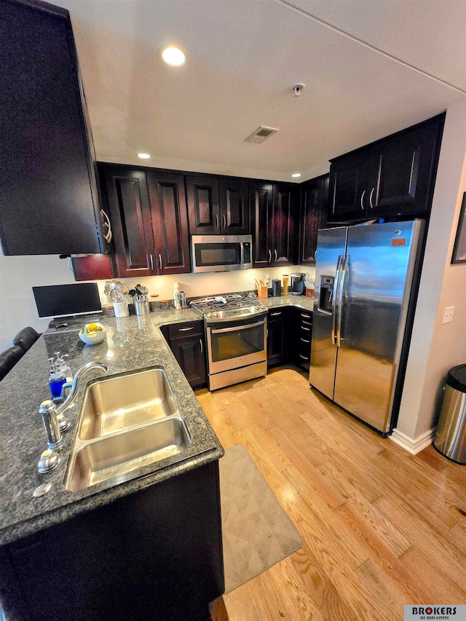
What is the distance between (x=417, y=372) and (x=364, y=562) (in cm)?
127

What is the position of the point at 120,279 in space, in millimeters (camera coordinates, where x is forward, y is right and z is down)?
(2746, -1288, -358)

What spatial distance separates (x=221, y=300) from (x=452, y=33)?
8.48ft

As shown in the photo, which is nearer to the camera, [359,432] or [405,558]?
[405,558]

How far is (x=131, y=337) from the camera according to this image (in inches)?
79.9

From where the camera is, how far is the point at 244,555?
52.0 inches

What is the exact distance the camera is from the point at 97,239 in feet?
3.80

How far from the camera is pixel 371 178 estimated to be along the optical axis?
79.0 inches

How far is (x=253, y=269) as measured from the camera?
3.31 m

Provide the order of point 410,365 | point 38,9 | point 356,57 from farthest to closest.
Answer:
point 410,365 → point 356,57 → point 38,9

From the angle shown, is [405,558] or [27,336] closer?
[405,558]

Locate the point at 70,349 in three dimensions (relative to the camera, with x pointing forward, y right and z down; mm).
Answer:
(1823, -1237, 293)

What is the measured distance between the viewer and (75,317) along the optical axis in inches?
102

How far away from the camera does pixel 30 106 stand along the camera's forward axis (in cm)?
93

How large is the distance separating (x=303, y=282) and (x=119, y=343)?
2628 millimetres

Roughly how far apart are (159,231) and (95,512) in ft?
7.93

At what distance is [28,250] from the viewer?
40.9 inches

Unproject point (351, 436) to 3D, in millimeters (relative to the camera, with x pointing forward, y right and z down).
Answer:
(2109, 1041, 1108)

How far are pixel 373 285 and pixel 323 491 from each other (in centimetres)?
156

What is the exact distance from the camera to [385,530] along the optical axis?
1414mm

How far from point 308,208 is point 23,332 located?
11.3 feet

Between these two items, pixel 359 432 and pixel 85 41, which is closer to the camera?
pixel 85 41

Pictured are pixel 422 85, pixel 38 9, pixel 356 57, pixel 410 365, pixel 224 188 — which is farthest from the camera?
pixel 224 188
